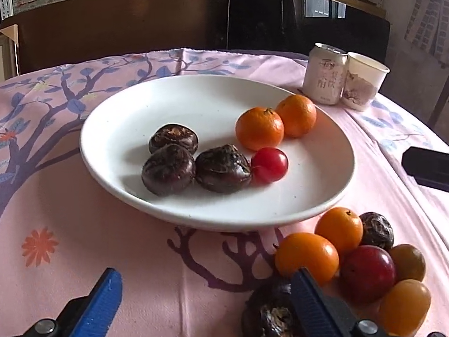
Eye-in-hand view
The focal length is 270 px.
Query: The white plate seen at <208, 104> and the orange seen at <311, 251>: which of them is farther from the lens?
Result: The white plate
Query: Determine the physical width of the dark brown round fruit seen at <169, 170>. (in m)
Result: Approximately 0.040 m
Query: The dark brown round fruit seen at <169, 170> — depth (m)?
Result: Approximately 0.192 m
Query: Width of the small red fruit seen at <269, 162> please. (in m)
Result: Approximately 0.032 m
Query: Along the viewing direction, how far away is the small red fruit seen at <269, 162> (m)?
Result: Approximately 0.212 m
